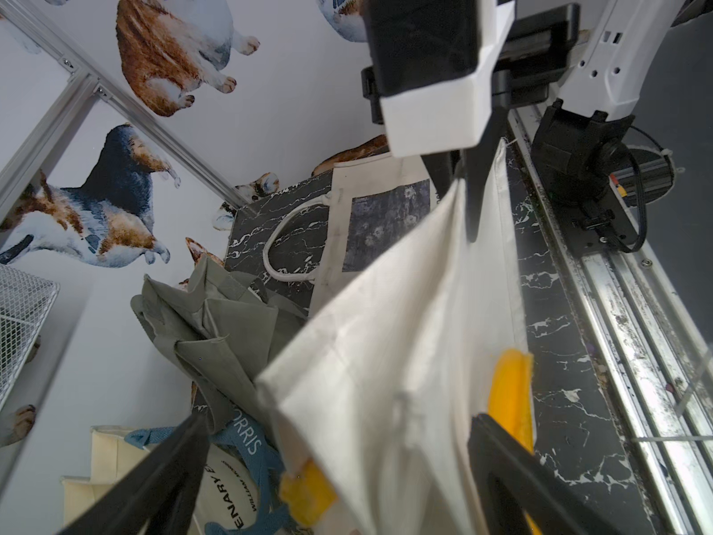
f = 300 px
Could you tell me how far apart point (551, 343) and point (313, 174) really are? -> 64.2 cm
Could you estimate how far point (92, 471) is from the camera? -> It's about 33.1 cm away.
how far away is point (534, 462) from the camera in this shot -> It's roughly 7.4 cm from the lens.
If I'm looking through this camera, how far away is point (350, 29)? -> It's roughly 54.2 cm from the lens.
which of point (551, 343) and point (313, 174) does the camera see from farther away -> I think point (313, 174).
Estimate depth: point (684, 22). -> About 50.6 cm.
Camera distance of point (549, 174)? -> The depth is 44.7 cm.
